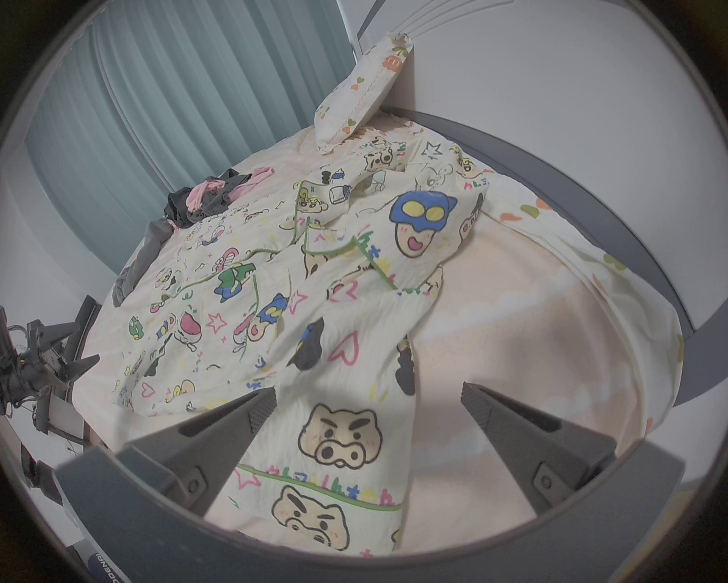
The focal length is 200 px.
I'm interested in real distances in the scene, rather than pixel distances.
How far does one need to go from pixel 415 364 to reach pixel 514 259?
11.2cm

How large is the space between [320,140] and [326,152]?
7.2 centimetres

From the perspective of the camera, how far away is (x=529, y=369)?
0.293 ft

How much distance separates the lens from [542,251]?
120mm

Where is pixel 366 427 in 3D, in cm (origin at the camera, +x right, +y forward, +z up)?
(0.1, 9.8, -7.7)

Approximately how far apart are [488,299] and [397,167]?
20.8cm

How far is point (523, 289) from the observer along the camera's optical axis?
0.115 m

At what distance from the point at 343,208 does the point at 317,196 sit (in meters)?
0.043

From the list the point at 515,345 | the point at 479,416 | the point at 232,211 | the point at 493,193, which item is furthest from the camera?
the point at 232,211

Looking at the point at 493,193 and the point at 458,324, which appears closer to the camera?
the point at 458,324

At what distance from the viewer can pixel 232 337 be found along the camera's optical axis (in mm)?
165

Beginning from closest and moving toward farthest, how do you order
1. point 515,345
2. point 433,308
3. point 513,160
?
point 515,345 → point 433,308 → point 513,160

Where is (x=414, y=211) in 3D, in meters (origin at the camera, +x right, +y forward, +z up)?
(0.034, 0.122, 0.053)

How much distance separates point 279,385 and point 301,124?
1.645 metres

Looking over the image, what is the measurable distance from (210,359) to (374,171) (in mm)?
284

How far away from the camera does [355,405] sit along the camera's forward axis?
0.103m

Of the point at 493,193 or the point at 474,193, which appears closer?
the point at 474,193

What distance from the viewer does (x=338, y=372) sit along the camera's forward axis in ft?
0.362

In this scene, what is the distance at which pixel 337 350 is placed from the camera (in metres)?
0.111

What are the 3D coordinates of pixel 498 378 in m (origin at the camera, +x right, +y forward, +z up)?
(0.078, 0.095, -0.051)

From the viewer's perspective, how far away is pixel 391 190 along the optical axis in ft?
0.760

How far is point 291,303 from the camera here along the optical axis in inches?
6.29
